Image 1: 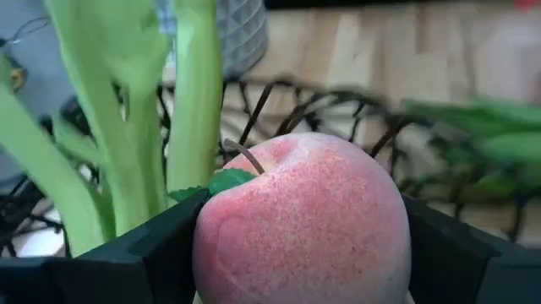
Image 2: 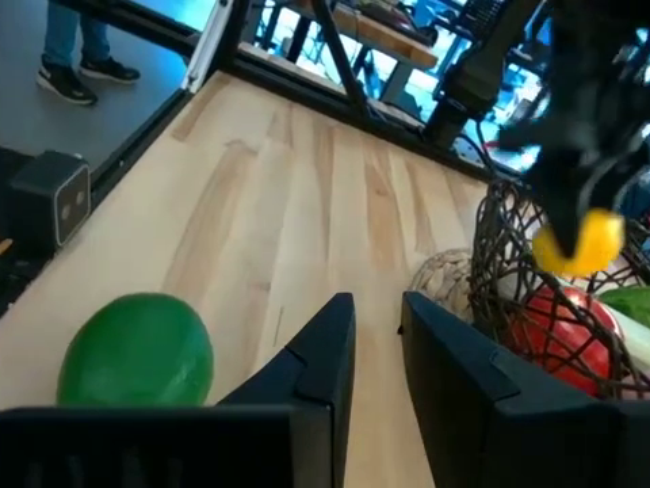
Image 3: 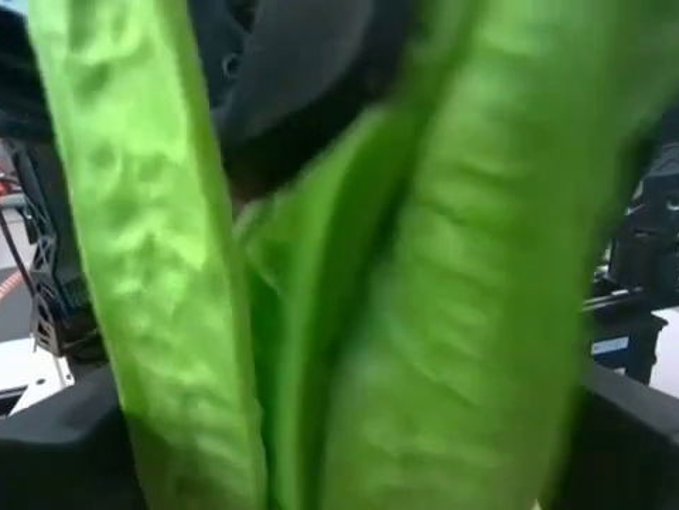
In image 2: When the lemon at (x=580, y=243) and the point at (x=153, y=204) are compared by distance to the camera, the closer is the lemon at (x=580, y=243).
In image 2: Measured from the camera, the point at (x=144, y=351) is 19.9 cm away.
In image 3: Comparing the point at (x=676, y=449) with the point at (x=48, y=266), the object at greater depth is the point at (x=48, y=266).
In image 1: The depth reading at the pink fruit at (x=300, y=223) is 7.2 cm.
